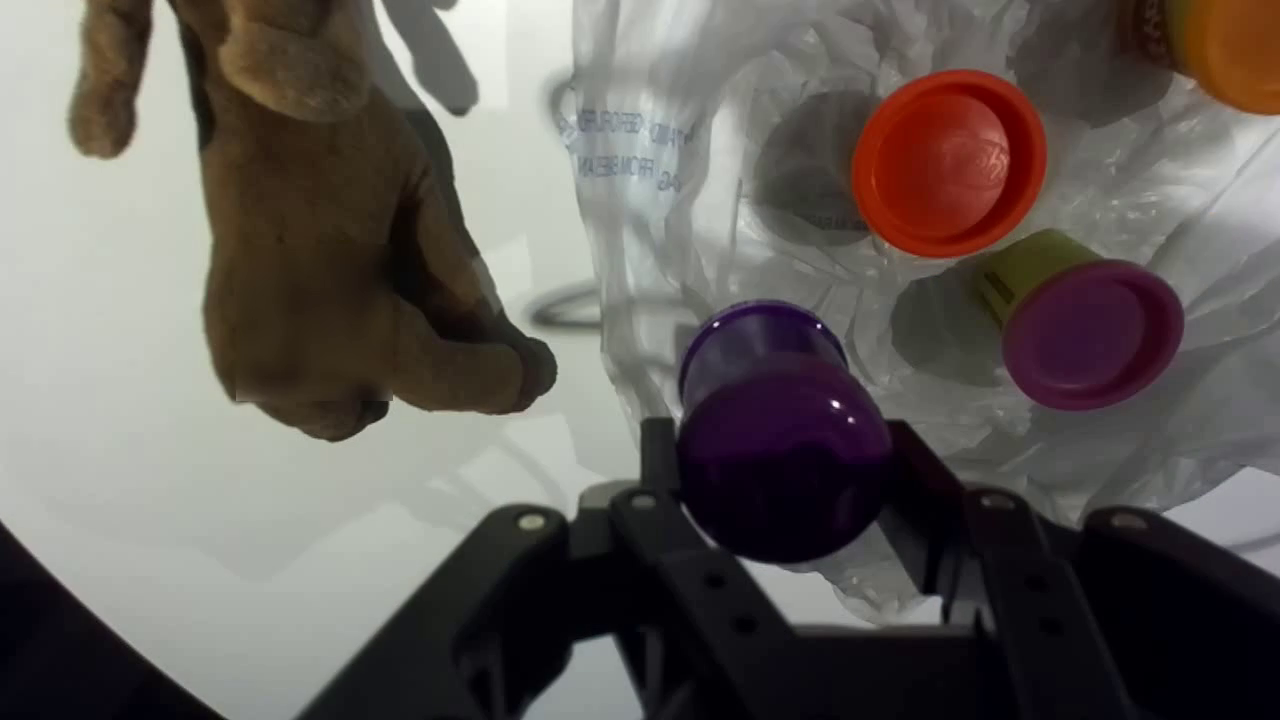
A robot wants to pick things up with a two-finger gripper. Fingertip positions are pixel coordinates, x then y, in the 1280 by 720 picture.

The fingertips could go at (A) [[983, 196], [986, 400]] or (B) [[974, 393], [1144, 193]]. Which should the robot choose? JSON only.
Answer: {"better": "B", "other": "slips"}

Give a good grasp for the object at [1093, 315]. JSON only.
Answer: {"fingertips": [[967, 389], [1160, 208]]}

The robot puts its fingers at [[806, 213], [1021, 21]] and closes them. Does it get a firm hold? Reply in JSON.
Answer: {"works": true}

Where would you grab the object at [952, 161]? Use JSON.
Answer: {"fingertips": [[841, 236], [1022, 43]]}

